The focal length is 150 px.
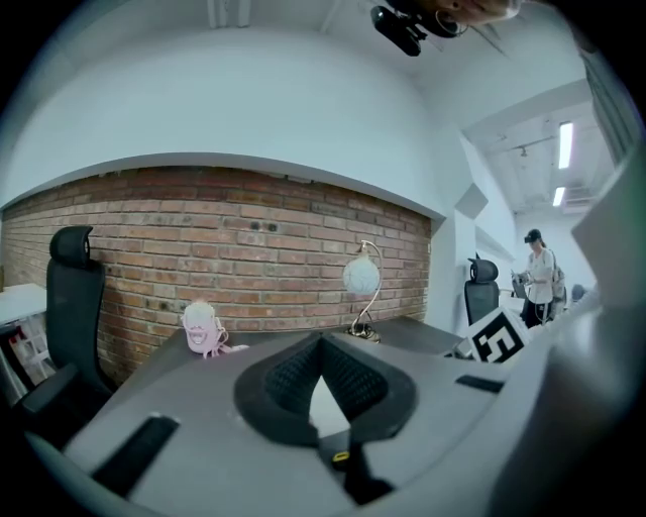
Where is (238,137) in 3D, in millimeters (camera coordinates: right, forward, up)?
(-301, 422, 433)

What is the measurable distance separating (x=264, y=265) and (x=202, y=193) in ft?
1.31

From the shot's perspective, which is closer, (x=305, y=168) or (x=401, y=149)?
(x=305, y=168)

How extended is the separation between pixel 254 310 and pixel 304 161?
0.62 m

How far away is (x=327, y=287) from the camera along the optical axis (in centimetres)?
68.8

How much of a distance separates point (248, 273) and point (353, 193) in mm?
626

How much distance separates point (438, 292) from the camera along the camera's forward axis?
889 mm

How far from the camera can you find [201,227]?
50.3 cm

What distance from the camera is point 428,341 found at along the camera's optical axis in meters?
0.53

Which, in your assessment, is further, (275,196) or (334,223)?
(334,223)

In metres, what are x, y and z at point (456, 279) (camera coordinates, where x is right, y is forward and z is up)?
(0.870, 0.795, -0.137)

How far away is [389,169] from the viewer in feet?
2.15

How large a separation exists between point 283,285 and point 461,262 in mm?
1127

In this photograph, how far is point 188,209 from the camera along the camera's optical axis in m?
0.48

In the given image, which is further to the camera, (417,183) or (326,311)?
(417,183)

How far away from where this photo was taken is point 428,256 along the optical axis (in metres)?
0.96

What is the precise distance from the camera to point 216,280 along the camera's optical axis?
52.5cm
